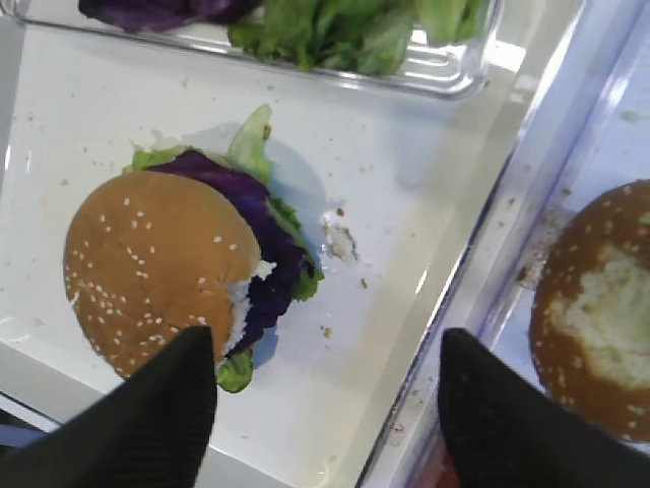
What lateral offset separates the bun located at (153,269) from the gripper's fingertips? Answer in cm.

Left 6.3 centimetres

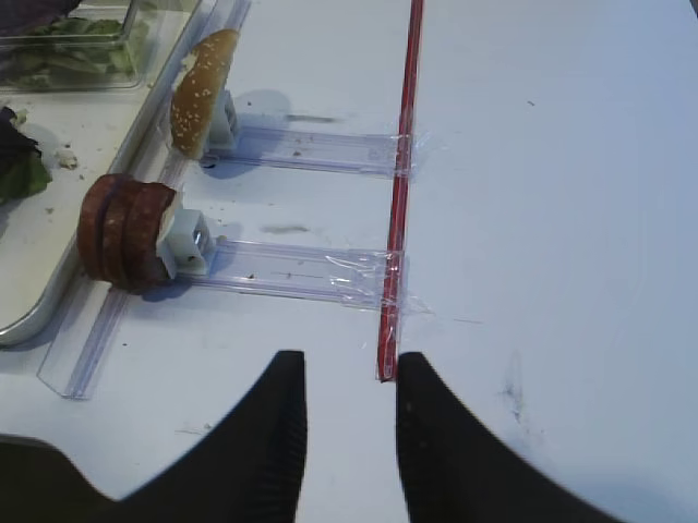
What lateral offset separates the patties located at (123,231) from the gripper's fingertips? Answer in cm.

Left 12.2 centimetres

